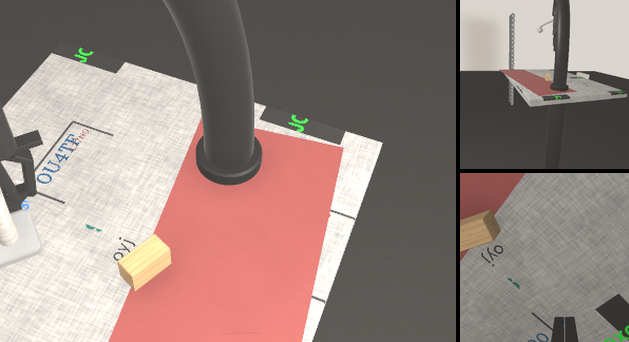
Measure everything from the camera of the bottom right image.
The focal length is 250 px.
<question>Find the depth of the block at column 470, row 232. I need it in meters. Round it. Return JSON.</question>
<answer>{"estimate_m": 0.28}</answer>
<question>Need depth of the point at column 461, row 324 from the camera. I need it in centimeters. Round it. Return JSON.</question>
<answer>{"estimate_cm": 40}</answer>
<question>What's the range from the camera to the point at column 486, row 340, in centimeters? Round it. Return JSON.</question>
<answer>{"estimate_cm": 41}</answer>
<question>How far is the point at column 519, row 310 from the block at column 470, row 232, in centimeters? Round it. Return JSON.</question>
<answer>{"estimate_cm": 15}</answer>
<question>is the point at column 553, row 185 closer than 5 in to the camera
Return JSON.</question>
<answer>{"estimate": false}</answer>
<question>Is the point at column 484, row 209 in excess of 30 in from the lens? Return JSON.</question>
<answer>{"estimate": false}</answer>
